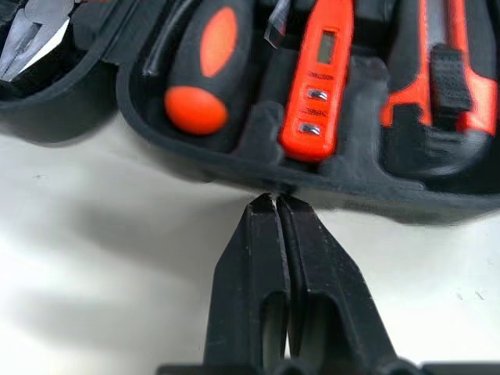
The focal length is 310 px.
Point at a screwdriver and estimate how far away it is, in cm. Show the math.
Pixel: (211, 62)
Edges: (177, 52), (243, 73)
Size in the image = sqrt((243 - 177)^2 + (73 - 52)^2) = 69 px
Actual size ≈ 2.3 cm
Distance = focal length * actual size / size in the image = 310 * 2.3 / 69 = 10.3 cm
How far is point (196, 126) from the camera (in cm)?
10.3
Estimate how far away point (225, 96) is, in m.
0.104
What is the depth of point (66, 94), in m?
0.100
